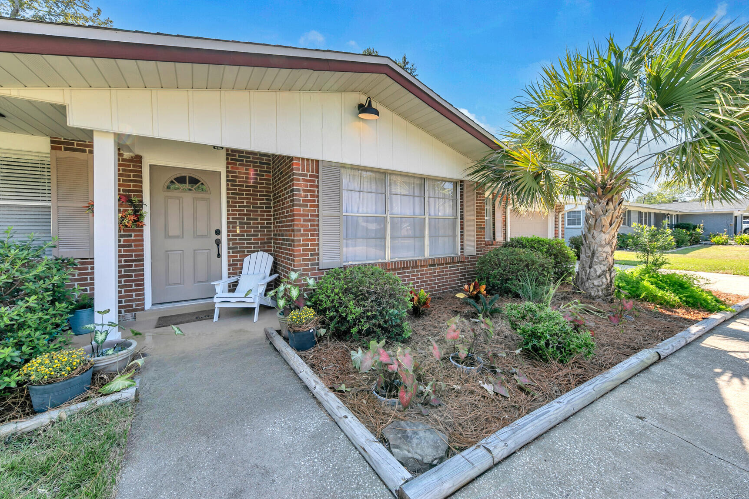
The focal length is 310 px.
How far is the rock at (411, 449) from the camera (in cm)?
173.9
